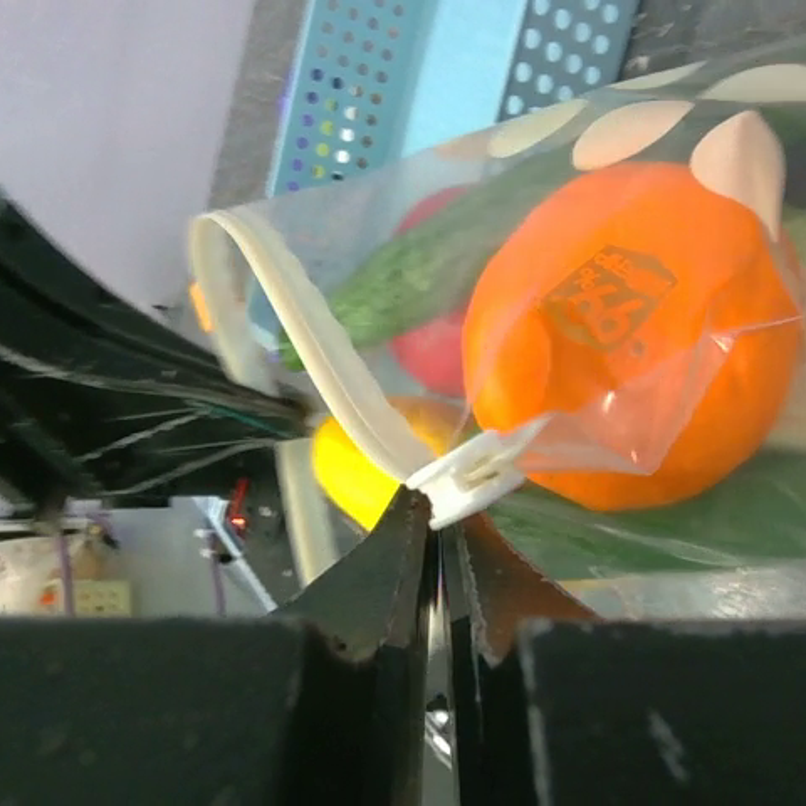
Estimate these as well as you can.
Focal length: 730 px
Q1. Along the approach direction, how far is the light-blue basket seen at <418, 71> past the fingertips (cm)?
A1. ~42.0 centimetres

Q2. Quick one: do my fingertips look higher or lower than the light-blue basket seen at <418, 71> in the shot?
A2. lower

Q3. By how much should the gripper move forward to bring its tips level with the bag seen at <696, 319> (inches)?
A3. ~1.3 inches

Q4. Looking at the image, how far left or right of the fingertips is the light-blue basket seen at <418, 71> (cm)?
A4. 1.6 centimetres to the left

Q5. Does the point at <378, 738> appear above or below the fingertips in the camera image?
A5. below

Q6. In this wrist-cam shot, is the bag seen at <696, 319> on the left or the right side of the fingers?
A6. right

